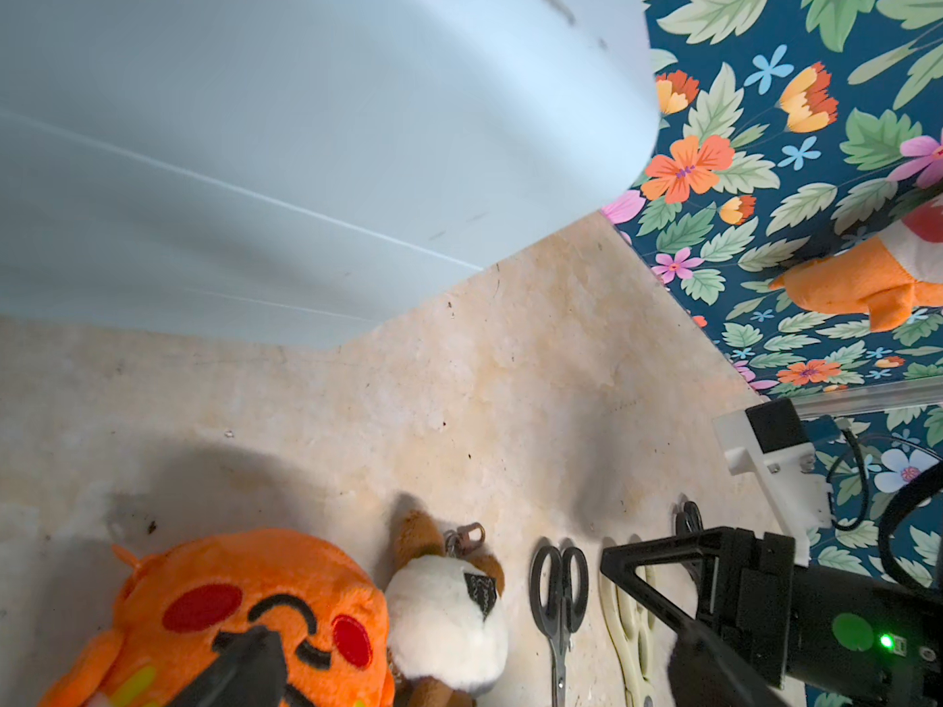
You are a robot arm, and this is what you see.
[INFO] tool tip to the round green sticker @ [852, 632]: 185mm
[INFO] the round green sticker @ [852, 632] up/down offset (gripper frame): down: 81mm
